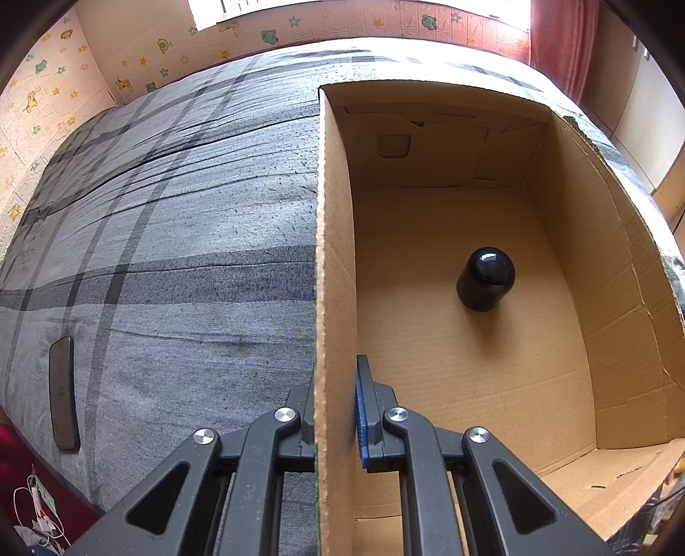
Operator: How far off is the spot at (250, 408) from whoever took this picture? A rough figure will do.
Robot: 17 cm
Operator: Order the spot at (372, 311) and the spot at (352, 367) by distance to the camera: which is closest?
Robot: the spot at (352, 367)
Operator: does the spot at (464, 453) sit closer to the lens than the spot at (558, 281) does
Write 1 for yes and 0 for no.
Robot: 1
